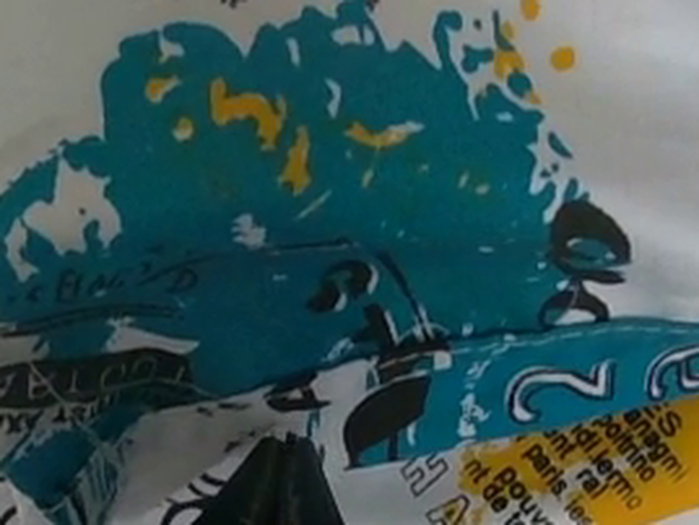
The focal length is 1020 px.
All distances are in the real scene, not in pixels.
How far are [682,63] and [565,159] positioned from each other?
0.065 feet

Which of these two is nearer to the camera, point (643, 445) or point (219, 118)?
point (219, 118)

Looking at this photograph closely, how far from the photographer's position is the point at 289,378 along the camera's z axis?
13.7 cm

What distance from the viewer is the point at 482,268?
139 mm

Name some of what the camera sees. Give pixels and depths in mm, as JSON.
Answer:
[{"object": "shorts", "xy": [349, 100], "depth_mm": 124}]

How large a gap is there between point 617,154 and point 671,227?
1.4 centimetres

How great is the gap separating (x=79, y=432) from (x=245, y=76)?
0.168ft

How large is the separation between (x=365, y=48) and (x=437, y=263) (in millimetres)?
31

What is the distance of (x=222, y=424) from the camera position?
14.0 centimetres

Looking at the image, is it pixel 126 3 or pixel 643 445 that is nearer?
pixel 126 3

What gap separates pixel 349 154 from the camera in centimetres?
12.7

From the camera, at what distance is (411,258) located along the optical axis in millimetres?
136

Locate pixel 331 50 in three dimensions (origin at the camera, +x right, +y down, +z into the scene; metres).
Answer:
(-0.002, -0.024, 0.121)

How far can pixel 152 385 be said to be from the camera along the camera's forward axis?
13.3 centimetres

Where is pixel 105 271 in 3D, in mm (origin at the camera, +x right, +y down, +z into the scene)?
(-30, 1, 123)

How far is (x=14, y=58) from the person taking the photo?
0.365ft

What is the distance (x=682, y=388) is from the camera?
0.167m

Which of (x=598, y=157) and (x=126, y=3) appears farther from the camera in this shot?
(x=598, y=157)
